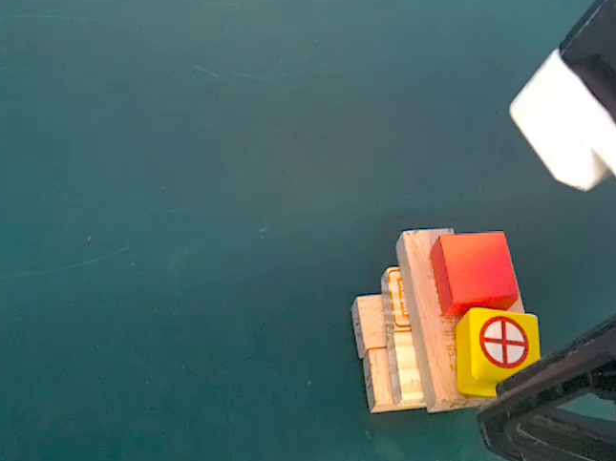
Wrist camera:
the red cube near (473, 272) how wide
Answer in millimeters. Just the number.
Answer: 34
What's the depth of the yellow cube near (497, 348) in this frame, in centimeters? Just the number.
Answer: 25.1
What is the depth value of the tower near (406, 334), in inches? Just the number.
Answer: 11.1
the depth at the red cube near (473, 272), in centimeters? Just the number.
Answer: 26.3
